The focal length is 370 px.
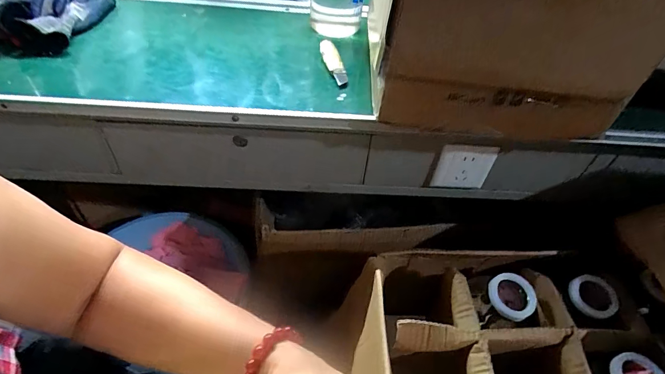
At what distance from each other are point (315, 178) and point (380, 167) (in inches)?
4.06

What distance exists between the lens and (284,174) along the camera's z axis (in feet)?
1.887

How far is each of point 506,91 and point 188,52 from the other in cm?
47.0

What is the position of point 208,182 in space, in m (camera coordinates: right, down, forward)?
(-0.195, -0.007, 0.584)

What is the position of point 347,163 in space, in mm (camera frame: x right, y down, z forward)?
(22, -35, 568)

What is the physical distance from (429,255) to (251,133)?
0.309 meters

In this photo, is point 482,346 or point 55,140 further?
point 55,140

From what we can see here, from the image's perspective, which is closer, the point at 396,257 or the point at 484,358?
the point at 484,358

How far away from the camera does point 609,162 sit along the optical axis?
57.3 cm

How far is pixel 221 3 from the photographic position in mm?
737

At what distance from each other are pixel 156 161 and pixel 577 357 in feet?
1.994

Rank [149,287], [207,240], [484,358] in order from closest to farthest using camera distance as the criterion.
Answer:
[149,287], [484,358], [207,240]

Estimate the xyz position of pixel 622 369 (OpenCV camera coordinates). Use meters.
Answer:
(0.330, 0.207, 0.423)

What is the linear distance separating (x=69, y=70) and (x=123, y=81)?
3.09 inches

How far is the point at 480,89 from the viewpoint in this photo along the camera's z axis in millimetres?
423

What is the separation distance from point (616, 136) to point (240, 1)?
2.266ft

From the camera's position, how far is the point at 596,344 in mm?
476

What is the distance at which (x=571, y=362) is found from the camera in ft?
1.403

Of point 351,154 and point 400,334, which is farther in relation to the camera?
point 351,154

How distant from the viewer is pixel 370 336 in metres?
0.480

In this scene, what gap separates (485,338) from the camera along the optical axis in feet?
1.404

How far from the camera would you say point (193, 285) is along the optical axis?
328mm

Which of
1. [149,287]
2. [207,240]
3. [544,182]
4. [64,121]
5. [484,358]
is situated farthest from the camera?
[207,240]
